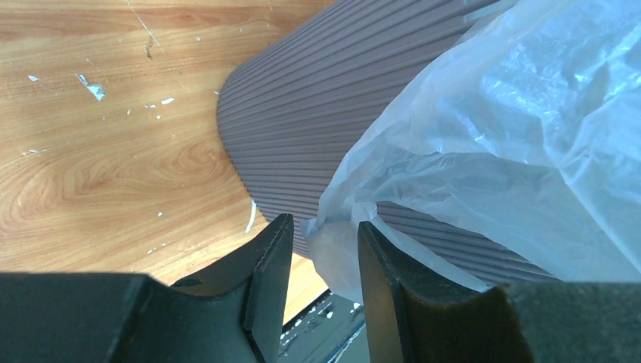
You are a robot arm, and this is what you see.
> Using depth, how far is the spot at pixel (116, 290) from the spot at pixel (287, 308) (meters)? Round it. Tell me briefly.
approx 0.29 meters
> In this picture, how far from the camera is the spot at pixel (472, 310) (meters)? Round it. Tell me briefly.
Approximately 0.04 meters.
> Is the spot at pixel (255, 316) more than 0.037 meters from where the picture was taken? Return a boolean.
True
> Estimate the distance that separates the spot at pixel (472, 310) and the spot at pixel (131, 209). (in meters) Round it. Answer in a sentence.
I'd say 0.22 meters.
